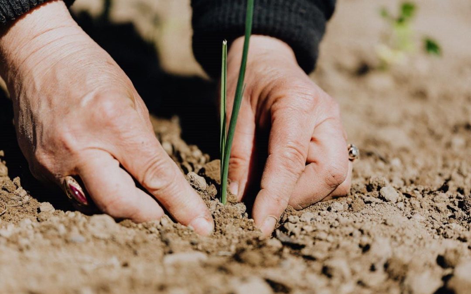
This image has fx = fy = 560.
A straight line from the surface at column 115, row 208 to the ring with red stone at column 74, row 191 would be 2.7 cm long.
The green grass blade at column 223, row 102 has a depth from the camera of 31.6 cm.
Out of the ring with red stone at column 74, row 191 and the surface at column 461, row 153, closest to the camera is the ring with red stone at column 74, row 191.
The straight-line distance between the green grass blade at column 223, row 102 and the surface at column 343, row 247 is 10.3 cm.
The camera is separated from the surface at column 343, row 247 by 29.1 cm.
